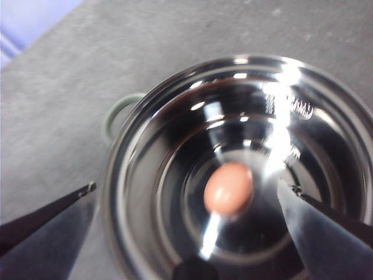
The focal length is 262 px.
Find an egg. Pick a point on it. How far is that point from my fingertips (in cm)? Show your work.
Where the fingertips would meet: pixel (190, 189), depth ~ 13.4 cm
Egg: pixel (228, 188), depth ~ 25.5 cm
Forward = object depth - fingertip depth = 25.5 - 13.4 = 12.1 cm
Right of the fingertips ~ 3.7 cm
Down from the fingertips ~ 2.2 cm
Total distance = sqrt(forward**2 + right**2 + down**2) = sqrt(12.1**2 + 3.7**2 + 2.2**2) = 12.8 cm
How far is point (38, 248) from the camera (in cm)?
8.5
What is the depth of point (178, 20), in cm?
51.6
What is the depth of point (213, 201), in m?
0.261
